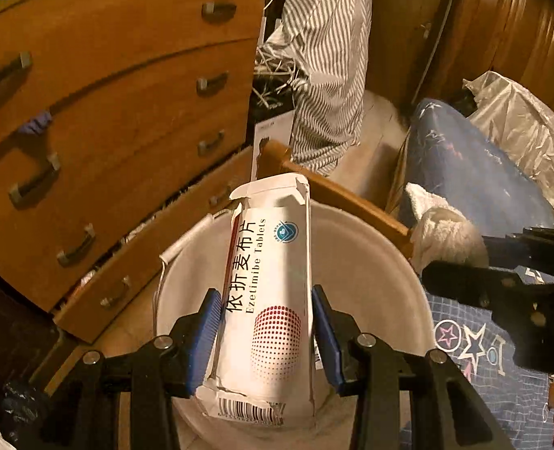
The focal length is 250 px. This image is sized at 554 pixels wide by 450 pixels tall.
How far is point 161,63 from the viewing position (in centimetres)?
33.6

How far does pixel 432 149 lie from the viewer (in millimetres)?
499

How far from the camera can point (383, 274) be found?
9.24 inches

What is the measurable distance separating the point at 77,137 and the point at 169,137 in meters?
0.217

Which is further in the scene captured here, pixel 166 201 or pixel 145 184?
pixel 166 201

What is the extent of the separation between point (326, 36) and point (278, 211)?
107.1 centimetres

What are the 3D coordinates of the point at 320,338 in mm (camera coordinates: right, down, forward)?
(17, 43, 86)

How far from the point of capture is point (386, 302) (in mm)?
232

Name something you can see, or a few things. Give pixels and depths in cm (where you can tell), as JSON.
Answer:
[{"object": "cloth", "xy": [442, 230]}, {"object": "white tablet box", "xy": [267, 291], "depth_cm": 10.3}, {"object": "round white bucket", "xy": [377, 274], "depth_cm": 24.1}]

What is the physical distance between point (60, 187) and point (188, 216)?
15.61 inches

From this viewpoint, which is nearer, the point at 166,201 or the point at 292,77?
the point at 166,201

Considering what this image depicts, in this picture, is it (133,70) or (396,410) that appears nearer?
(396,410)

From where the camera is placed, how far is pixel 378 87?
6.585 feet

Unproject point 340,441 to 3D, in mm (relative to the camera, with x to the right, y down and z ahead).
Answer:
(58, 186, 148)

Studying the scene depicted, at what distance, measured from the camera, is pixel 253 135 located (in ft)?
2.487

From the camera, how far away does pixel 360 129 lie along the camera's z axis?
1.394 m

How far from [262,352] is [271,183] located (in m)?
0.093

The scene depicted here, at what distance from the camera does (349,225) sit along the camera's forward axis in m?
0.241
